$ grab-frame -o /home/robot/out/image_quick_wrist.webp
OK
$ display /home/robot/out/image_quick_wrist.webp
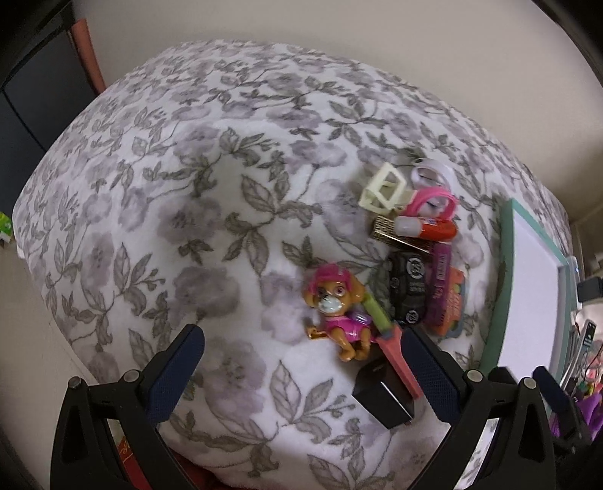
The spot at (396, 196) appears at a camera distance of 22.0 cm.
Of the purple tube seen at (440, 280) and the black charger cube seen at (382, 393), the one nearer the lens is the black charger cube.
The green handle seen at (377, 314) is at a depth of 16.9 cm.
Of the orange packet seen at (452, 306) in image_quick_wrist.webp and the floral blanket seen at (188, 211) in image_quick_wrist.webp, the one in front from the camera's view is the orange packet.
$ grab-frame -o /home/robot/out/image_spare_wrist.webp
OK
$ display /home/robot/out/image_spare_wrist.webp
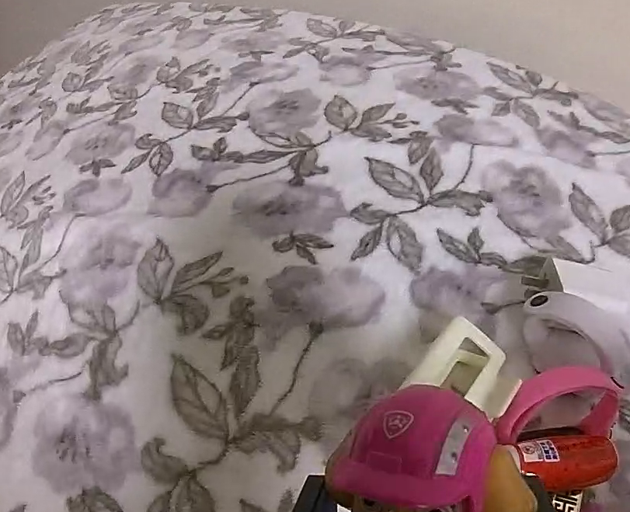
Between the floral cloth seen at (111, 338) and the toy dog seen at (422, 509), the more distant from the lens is the floral cloth.
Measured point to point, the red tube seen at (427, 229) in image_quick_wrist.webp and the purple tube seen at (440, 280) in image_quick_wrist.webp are 4.9 cm apart.
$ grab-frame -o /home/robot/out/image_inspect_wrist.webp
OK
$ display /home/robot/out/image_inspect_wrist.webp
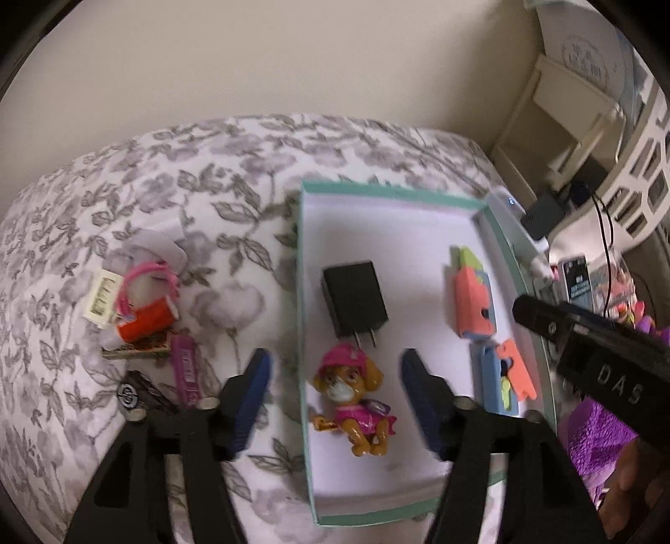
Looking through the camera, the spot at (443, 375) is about 19.5 cm away.
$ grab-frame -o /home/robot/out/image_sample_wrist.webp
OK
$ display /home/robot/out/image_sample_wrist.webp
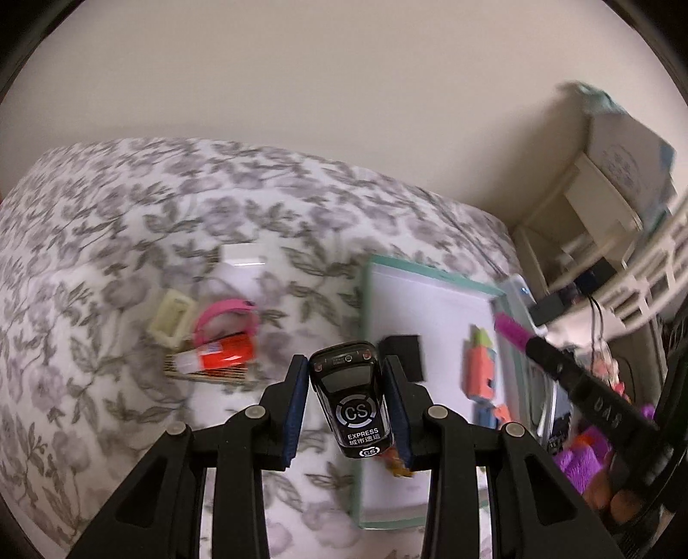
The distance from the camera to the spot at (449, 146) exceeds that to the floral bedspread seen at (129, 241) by 16.8 cm.
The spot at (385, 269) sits 32.6 cm from the camera.
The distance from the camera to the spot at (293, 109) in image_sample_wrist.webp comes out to 37.1 cm.
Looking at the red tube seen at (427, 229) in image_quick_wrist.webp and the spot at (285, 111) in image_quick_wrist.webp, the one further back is the spot at (285, 111) in image_quick_wrist.webp.
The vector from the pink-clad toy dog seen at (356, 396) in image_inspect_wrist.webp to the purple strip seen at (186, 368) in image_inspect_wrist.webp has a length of 12.6 cm.
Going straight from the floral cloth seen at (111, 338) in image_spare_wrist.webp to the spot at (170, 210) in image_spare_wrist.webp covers 10.1 cm.
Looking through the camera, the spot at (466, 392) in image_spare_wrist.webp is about 20.5 cm away.
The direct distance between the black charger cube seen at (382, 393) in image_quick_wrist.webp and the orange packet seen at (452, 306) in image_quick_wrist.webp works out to 10.9 cm.
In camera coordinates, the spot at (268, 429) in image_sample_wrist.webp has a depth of 7.3 cm.
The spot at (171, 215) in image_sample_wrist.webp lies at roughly 28.9 cm from the camera.
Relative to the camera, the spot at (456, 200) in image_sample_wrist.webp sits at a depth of 51.3 cm.
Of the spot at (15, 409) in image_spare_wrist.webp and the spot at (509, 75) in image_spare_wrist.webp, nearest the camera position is the spot at (15, 409) in image_spare_wrist.webp.
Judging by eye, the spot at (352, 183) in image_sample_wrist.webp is 42.0 cm from the camera.
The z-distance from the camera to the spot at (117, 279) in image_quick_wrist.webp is 18.7 cm.
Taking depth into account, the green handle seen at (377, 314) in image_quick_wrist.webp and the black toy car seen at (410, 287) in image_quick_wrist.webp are 4.0 cm apart.
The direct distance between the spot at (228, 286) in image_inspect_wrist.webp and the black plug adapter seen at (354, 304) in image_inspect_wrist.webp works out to 11.1 cm.
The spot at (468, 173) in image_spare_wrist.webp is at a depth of 33.0 cm.
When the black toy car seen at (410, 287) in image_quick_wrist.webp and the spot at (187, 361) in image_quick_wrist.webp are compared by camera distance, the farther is the black toy car seen at (410, 287) in image_quick_wrist.webp.
